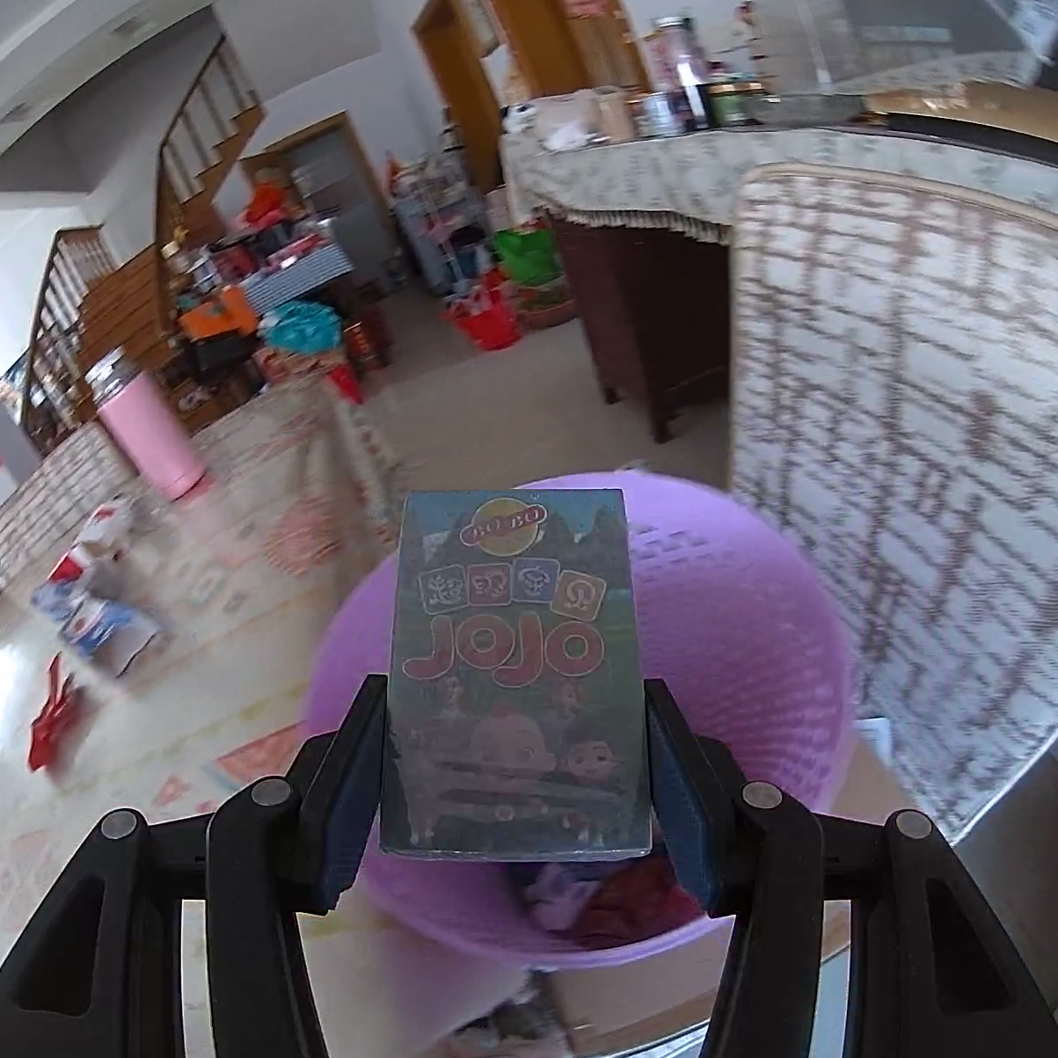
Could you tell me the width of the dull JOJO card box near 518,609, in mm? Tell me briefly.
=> About 54 millimeters.
